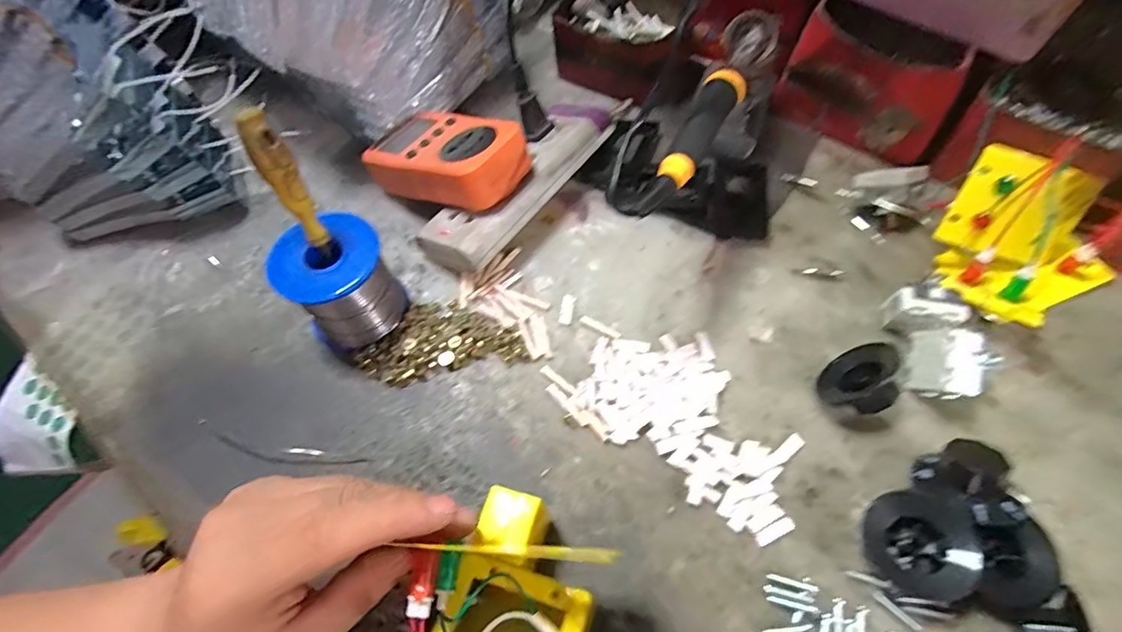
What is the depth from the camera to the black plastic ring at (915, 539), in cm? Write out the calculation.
Opposite edges: (862, 546), (981, 546)
True size across the view ~ 6.0 cm
Apparent size = 981 - 862 = 119 px
Focal length ~ 510 px
Distance from the camera = focal length * true size / apparent size = 510 * 6.0 / 119 = 25.7 cm
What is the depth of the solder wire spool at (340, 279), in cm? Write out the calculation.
Opposite edges: (290, 227), (396, 326)
True size across the view ~ 9.3 cm
Apparent size = sqrt((396 - 290)**2 + (326 - 227)**2) = 145 px
Distance from the camera = focal length * true size / apparent size = 510 * 9.3 / 145 = 32.7 cm
